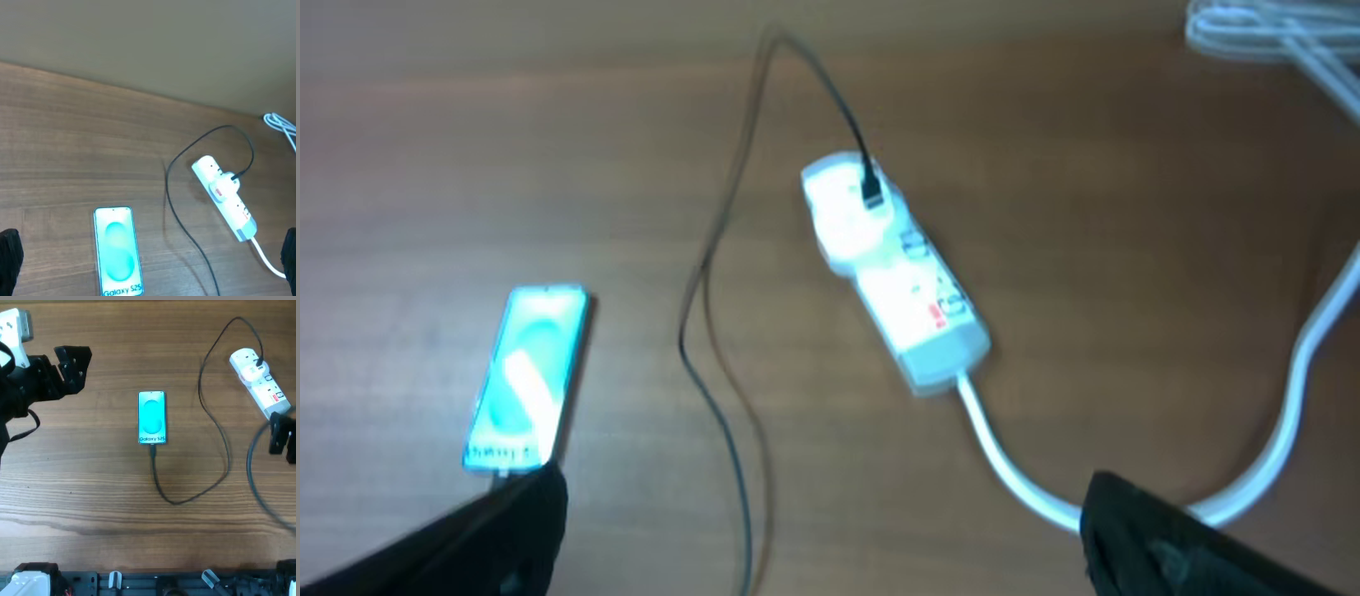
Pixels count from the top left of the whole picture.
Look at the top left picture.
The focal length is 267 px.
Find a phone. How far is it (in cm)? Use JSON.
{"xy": [116, 262], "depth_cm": 43.1}
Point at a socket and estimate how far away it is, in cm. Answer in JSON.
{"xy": [223, 197], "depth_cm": 57.2}
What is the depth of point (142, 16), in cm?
47.3
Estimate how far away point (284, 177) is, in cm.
80.5
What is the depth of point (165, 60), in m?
0.583
